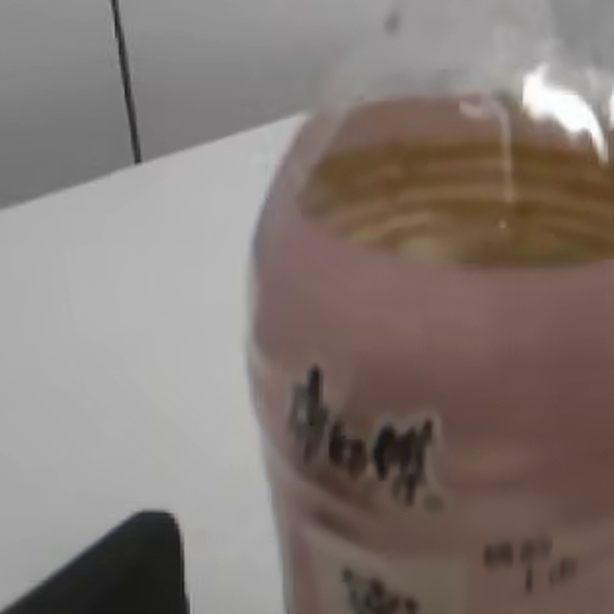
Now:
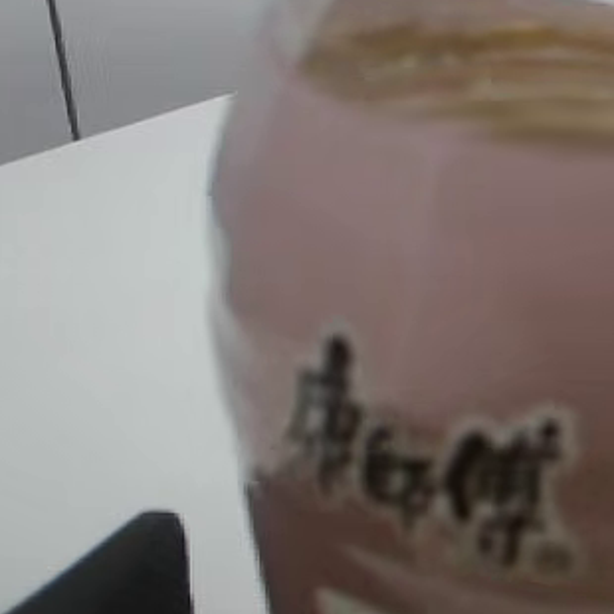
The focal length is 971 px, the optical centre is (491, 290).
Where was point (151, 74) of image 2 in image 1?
[201, 103]
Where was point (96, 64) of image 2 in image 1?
[151, 95]
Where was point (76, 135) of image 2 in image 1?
[132, 160]
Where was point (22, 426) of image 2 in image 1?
[82, 424]
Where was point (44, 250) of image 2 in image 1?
[102, 268]
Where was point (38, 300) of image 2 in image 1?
[97, 313]
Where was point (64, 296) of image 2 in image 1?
[119, 310]
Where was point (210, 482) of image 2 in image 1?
[240, 476]
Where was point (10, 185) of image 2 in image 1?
[74, 208]
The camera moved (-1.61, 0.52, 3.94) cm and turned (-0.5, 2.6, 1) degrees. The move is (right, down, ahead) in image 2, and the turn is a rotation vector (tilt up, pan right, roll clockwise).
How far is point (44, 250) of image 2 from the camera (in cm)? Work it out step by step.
In image 1: (102, 268)
Lens distortion: small
With the camera's turn undone = (102, 268) rotated by (0.5, -2.6, -1) degrees = (49, 266)
Disparity in y = 266 - 250 = 16 px
Pixels from centre = 266 - 290 = -24 px
Depth = (focal length × move down - pixels from centre × move ahead) / disparity = (971 × 0.52 - (-24) × 3.94) / 16 = (504.92 - (-94.56)) / 16 = 599.48 / 16 = 37.5 cm
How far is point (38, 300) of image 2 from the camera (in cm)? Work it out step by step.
In image 1: (97, 313)
Lens distortion: small
With the camera's turn undone = (97, 313) rotated by (0.5, -2.6, -1) degrees = (45, 312)
Disparity in y = 312 - 300 = 12 px
Pixels from centre = 312 - 290 = 22 px
Depth = (focal length × move down - pixels from centre × move ahead) / disparity = (971 × 0.52 - 22 × 3.94) / 12 = (504.92 - 86.68) / 12 = 418.24 / 12 = 34.9 cm
